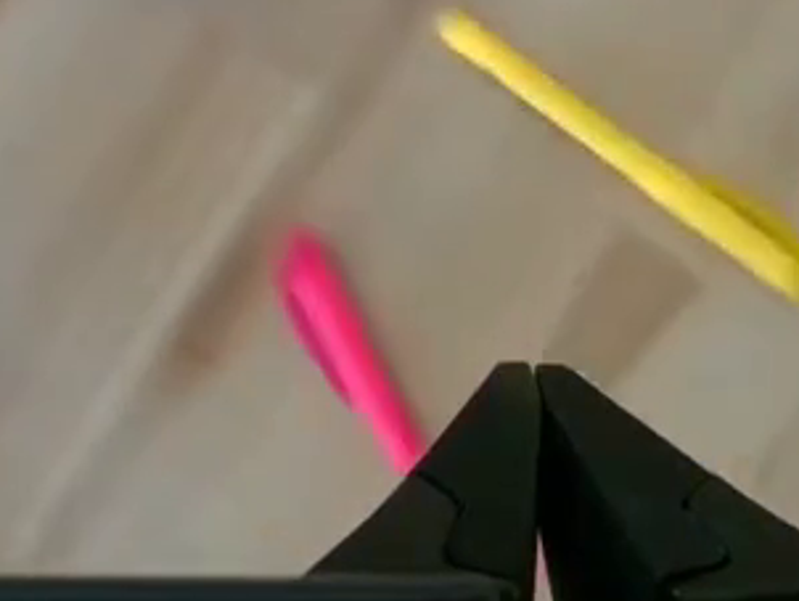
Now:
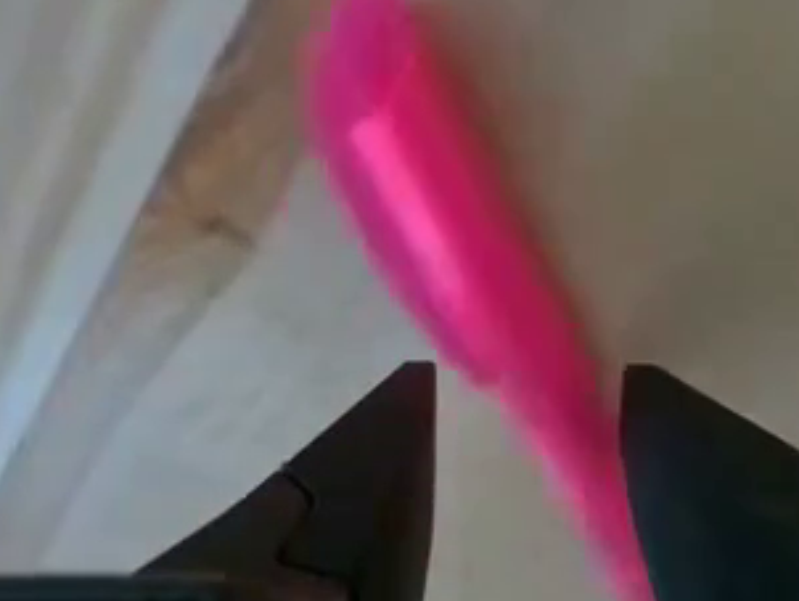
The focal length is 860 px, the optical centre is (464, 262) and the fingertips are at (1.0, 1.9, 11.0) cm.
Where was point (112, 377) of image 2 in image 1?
[138, 431]
